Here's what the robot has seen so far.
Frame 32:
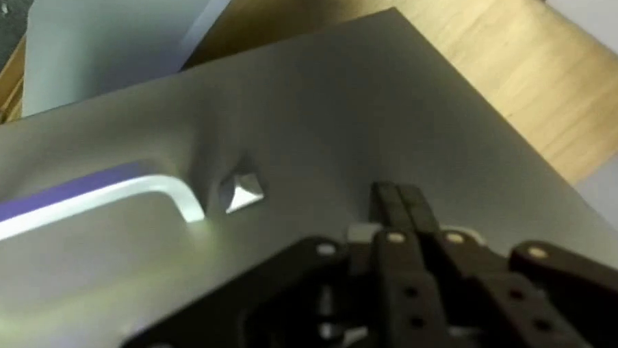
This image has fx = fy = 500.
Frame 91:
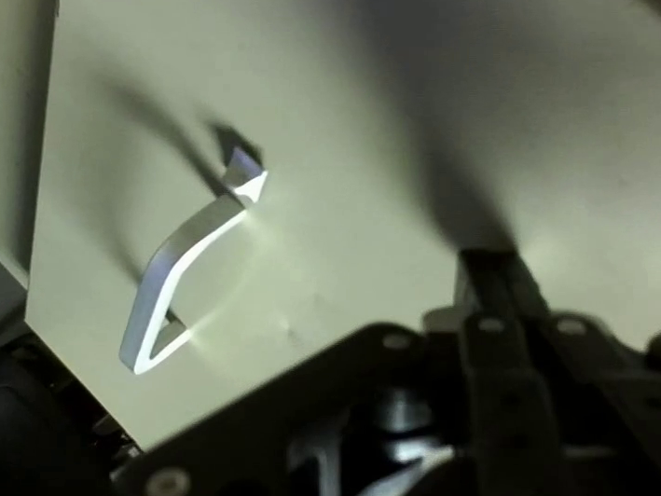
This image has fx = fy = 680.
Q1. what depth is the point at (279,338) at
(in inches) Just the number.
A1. 9.8

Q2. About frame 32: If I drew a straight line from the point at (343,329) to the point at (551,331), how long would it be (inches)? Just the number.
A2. 2.1

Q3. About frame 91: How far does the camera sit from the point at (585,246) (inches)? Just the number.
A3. 6.2

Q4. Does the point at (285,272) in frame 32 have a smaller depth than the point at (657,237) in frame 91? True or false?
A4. true

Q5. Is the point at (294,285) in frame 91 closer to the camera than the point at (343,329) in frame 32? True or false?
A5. false

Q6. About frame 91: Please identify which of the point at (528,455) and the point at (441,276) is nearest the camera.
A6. point at (528,455)

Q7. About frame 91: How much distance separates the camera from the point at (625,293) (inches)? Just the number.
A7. 6.3

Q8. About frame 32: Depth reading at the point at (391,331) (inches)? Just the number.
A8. 3.5

